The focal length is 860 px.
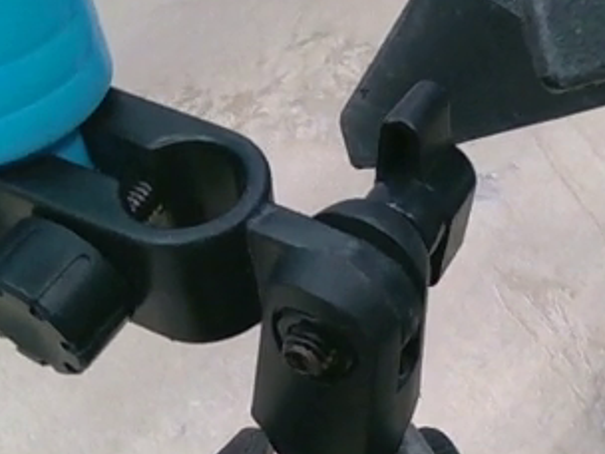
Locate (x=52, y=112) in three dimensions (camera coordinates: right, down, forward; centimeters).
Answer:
(-2.8, -1.3, 10.2)

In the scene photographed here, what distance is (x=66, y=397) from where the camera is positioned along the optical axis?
1.095 feet

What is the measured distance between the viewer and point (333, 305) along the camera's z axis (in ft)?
0.298

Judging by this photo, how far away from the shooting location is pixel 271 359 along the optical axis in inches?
3.97

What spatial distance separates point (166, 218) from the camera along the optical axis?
0.110 m

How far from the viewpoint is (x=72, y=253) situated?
0.320 feet

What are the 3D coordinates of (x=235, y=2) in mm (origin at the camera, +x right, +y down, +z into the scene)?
(-36, -126, 501)

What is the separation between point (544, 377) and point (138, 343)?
168 millimetres

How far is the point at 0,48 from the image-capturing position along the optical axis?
95 millimetres

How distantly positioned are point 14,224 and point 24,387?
25.2 centimetres

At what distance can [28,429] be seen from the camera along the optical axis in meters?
0.325

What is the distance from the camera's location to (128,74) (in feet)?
1.499

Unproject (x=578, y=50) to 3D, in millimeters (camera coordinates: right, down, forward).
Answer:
(31, -19, 95)

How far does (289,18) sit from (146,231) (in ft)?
1.364

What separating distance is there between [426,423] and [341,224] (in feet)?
0.821

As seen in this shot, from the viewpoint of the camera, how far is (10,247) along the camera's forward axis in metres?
0.098
